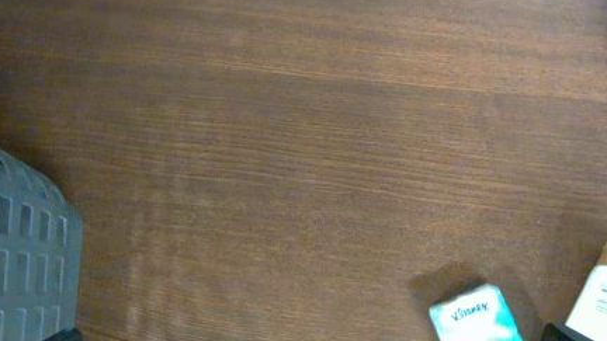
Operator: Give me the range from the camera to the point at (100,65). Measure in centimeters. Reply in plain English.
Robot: Approximately 45.2 cm.
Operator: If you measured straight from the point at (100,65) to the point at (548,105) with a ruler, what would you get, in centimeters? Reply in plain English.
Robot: About 41.8 cm, straight-line.
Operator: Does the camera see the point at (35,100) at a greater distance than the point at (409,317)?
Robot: Yes
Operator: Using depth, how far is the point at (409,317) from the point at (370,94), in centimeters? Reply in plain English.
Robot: It's about 19.7 cm.
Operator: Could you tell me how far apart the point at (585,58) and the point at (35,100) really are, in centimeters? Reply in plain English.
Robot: I'd say 51.4 cm.
